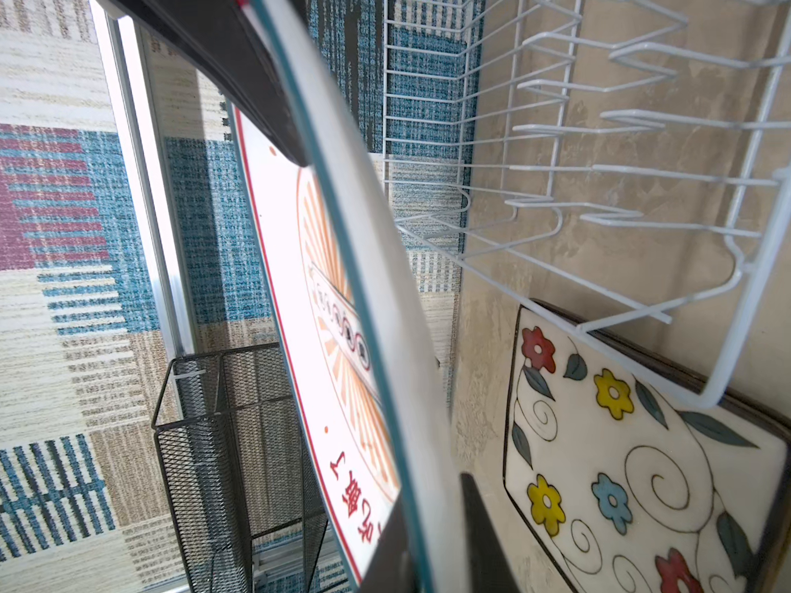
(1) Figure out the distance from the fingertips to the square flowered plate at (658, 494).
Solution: approx. 20.4 centimeters
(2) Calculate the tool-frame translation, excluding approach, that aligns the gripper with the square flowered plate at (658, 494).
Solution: right by 14.1 centimeters / down by 12.2 centimeters
